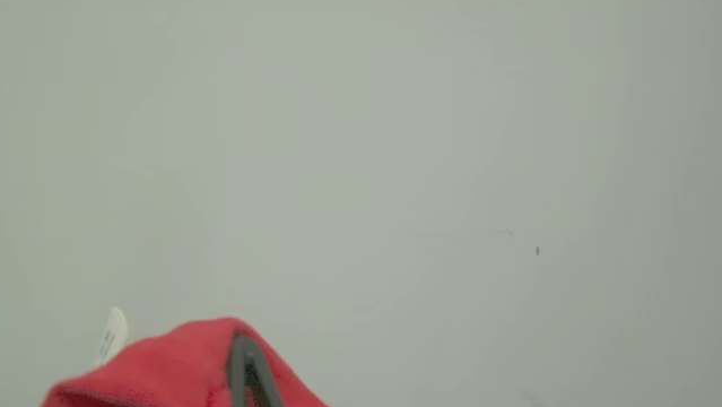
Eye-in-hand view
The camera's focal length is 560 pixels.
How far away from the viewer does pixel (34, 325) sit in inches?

Approximately 25.6 inches.

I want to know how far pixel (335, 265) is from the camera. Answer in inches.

Approximately 24.7 inches.

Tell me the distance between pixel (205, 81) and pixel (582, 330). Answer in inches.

Approximately 19.0 inches.

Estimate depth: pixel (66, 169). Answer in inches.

Approximately 25.4 inches.

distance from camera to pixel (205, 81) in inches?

Approximately 24.9 inches.

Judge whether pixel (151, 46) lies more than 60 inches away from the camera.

No.

